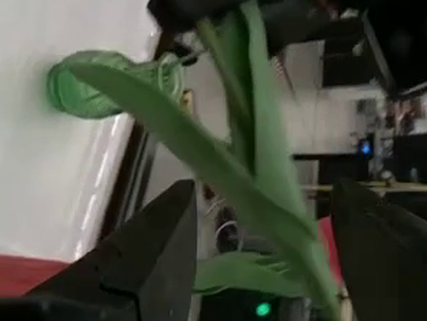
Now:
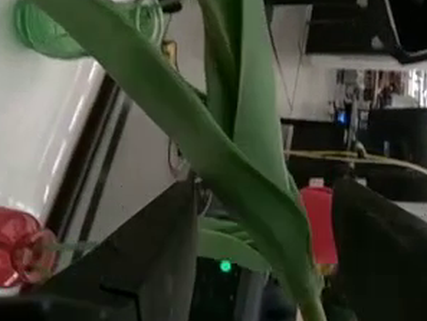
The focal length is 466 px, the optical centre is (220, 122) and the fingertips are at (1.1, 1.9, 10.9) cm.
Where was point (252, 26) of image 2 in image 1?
[261, 93]
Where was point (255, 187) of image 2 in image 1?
[279, 218]
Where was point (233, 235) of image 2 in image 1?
[267, 266]
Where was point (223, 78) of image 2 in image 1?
[244, 134]
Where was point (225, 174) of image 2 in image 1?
[253, 210]
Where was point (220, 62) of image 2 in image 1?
[240, 122]
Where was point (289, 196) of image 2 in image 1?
[307, 223]
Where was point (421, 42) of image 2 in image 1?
[413, 80]
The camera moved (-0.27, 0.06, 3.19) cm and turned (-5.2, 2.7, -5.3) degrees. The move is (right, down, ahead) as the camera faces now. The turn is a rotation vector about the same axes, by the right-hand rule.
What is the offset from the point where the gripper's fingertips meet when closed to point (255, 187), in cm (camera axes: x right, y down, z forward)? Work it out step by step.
In image 1: (279, 218)
Lens distortion: too large to triangulate
Depth ≈ 10.8 cm
Right of the camera = (x − centre x) × depth / focal length = (255 − 220) × 10.8 / 466 = 0.8 cm
Down from the camera = (y − centre y) × depth / focal length = (187 − 122) × 10.8 / 466 = 1.5 cm
Offset = (right, down, depth) − fingertips = (0.8, 1.5, 10.8) − (1.1, 1.9, 10.9) = (-0.3, -0.4, -0.1) cm
Between the fingers? yes
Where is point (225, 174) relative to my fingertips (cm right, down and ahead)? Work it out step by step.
In image 1: (253, 210)
Lens distortion: small
With the camera's turn undone = (253, 210) rotated by (5.2, -2.7, 5.3) degrees = (225, 168)
Disparity in y = 168 − 174 = -6 px, too small to triangulate
Depth ≈ 10.8 cm
Right of the camera = (x − centre x) × depth / focal length = (225 − 220) × 10.8 / 466 = 0.1 cm
Down from the camera = (y − centre y) × depth / focal length = (174 − 122) × 10.8 / 466 = 1.2 cm
Offset = (right, down, depth) − fingertips = (0.1, 1.2, 10.8) − (1.1, 1.9, 10.9) = (-1.0, -0.7, -0.1) cm
Between the fingers? yes
